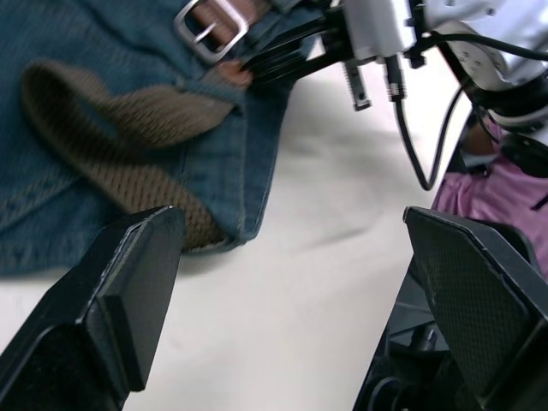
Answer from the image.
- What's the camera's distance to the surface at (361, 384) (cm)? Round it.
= 29
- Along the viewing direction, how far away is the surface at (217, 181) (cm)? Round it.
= 22
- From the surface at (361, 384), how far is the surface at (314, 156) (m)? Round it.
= 0.21
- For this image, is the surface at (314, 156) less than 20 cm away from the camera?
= no
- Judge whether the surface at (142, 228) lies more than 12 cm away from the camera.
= no
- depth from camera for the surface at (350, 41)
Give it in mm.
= 226
